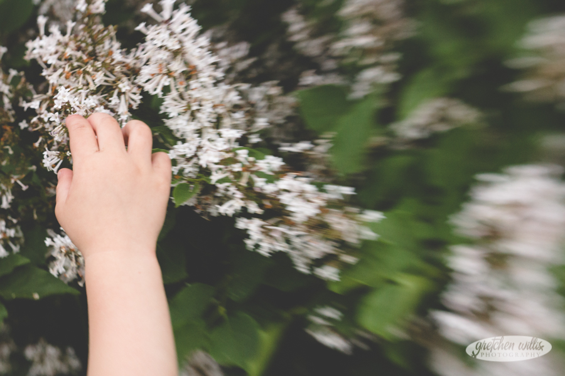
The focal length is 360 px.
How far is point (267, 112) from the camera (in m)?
0.293
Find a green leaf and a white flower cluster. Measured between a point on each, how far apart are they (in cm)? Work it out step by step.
Green leaf: pixel (353, 136), depth ≈ 22.2 cm
White flower cluster: pixel (434, 119), depth ≈ 24.2 cm
Difference in the image plane ≈ 6.1 cm
Depth difference = 24.2 - 22.2 = 2.0 cm
Straight-line distance = √(difference in the image plane² + depth difference²) = √(6.1² + 2.0²) = 6.4 cm
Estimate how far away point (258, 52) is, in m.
0.334
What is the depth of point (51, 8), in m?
0.340
